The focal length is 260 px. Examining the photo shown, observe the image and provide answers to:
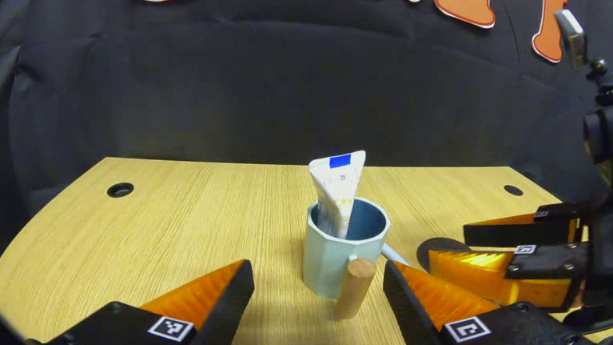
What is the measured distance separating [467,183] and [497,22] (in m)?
0.439

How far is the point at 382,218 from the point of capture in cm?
24.3

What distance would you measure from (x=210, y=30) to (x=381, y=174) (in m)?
0.482

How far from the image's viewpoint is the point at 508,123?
508 mm

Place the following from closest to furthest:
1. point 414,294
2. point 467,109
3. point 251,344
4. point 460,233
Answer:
point 414,294, point 251,344, point 460,233, point 467,109

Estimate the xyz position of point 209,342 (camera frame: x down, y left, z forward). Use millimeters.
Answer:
(76, 38, 74)

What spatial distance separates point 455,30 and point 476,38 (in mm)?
57

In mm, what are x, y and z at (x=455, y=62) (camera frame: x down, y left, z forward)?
(-261, -315, 425)

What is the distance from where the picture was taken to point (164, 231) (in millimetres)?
331

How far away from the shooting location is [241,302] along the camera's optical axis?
12.7cm

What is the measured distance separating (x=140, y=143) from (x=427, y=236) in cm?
62.2

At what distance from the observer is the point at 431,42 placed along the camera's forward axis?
1.314 ft

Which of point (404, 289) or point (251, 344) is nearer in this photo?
point (404, 289)

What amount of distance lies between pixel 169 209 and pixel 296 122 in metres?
0.301

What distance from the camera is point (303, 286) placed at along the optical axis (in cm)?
27.2

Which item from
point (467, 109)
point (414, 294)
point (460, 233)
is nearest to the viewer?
point (414, 294)

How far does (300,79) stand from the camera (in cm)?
44.6

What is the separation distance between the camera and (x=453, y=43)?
1.317ft

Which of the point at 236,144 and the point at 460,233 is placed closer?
the point at 460,233

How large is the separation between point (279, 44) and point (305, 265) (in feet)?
1.319

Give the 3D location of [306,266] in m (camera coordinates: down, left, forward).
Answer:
(0.115, 0.001, 0.257)

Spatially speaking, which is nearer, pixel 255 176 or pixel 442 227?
pixel 442 227

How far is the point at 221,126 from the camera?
0.494m
